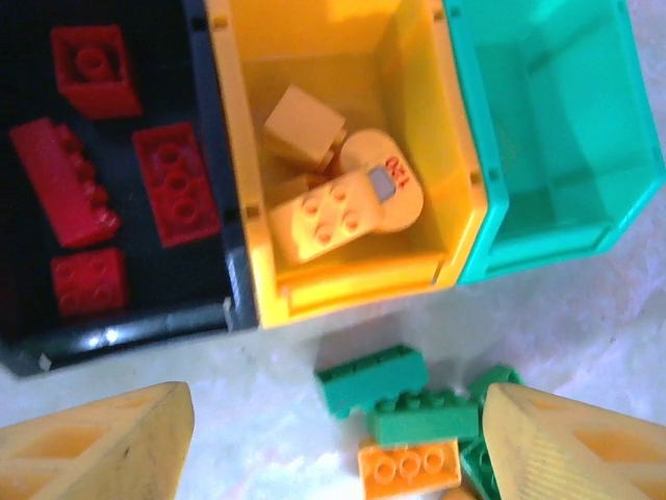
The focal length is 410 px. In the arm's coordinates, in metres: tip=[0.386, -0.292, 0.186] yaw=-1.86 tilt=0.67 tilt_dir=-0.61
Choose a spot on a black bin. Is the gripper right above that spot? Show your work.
Black bin: at (116, 328)
Spot straight below the gripper: (274, 328)
Gap right in the image ≈ -0.081 m
Gap up in the image ≈ 0.003 m
Image right, in the arm's axes = (cos(yaw), sin(yaw)) = (cos(-1.86), sin(-1.86)) = (-0.285, -0.958)
Image up, in the arm's axes = (-sin(yaw), cos(yaw)) = (0.958, -0.285)
Move = gap right × image right + gap up × image up = -0.081 × (-0.285, -0.958) + 0.003 × (0.958, -0.285) = (0.026, 0.077) m
Target = tip + move = (0.386, -0.292) + (0.026, 0.077) = (0.412, -0.215) m
Distance to move = √(0.026² + 0.077²) = 0.081 m
Lined up (within 0.02 m)? 0.081 ≥ 0.02, so no
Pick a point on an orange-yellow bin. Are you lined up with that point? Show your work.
Orange-yellow bin: at (354, 286)
Spot straight below the gripper: (274, 328)
Gap right in the image ≈ 0.040 m
Gap up in the image ≈ 0.026 m
Image right, in the arm's axes = (cos(yaw), sin(yaw)) = (cos(-1.86), sin(-1.86)) = (-0.285, -0.958)
Image up, in the arm's axes = (-sin(yaw), cos(yaw)) = (0.958, -0.285)
Move = gap right × image right + gap up × image up = 0.040 × (-0.285, -0.958) + 0.026 × (0.958, -0.285) = (0.014, -0.046) m
Target = tip + move = (0.386, -0.292) + (0.014, -0.046) = (0.400, -0.338) m
Distance to move = √(0.014² + (-0.046)²) = 0.048 m
Lined up (within 0.02 m)? 0.048 ≥ 0.02, so no
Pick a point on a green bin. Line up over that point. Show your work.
Green bin: at (552, 125)
Spot straight below the gripper: (274, 328)
Gap right in the image ≈ 0.195 m
Gap up in the image ≈ 0.146 m
Image right, in the arm's axes = (cos(yaw), sin(yaw)) = (cos(-1.86), sin(-1.86)) = (-0.285, -0.958)
Image up, in the arm's axes = (-sin(yaw), cos(yaw)) = (0.958, -0.285)
Move = gap right × image right + gap up × image up = 0.195 × (-0.285, -0.958) + 0.146 × (0.958, -0.285) = (0.084, -0.228) m
Target = tip + move = (0.386, -0.292) + (0.084, -0.228) = (0.470, -0.520) m
Distance to move = √(0.084² + (-0.228)²) = 0.243 m
Already lined up (within 0.02 m)? 0.243 ≥ 0.02, so no
